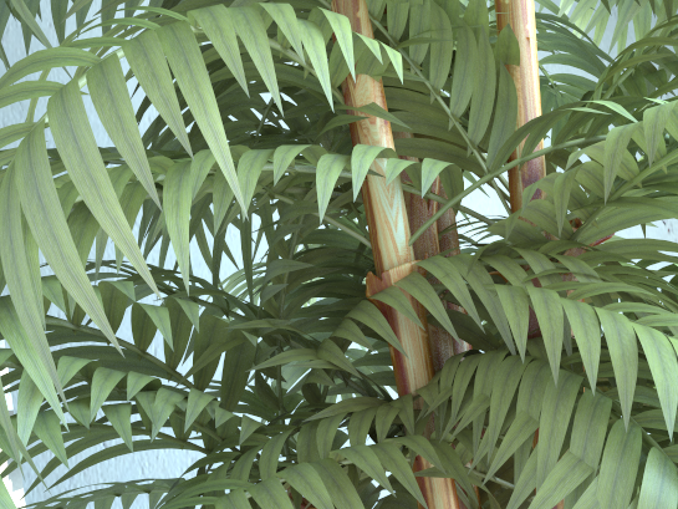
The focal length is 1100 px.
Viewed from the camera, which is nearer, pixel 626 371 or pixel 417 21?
pixel 626 371

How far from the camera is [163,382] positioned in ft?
5.57

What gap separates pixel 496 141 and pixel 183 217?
0.22 m

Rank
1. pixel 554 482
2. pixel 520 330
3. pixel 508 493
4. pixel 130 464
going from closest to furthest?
pixel 554 482 → pixel 520 330 → pixel 508 493 → pixel 130 464

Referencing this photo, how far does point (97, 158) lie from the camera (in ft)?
1.46

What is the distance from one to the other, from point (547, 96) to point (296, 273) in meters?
0.33

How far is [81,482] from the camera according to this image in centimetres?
166

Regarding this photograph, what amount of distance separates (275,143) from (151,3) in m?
0.20

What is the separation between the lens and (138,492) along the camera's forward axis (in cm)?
78

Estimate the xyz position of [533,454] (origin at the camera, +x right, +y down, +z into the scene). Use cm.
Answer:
(9, 9, 50)

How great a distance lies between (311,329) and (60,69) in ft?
3.42

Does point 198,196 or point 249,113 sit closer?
point 198,196

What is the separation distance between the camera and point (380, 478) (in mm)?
512

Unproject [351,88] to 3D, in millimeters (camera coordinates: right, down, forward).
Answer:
(7, -96, 638)

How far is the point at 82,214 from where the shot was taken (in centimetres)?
55

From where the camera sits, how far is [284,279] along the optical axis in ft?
2.33

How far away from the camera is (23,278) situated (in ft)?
1.40

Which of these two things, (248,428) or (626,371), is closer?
(626,371)

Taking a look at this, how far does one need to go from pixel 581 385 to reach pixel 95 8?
134 centimetres

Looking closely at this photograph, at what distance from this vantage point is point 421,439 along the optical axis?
0.56 meters

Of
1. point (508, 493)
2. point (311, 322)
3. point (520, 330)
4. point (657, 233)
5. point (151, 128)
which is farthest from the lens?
point (657, 233)

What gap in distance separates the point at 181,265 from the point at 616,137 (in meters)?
0.21

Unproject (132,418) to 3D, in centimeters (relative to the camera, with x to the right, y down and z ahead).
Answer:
(-31, 25, 168)
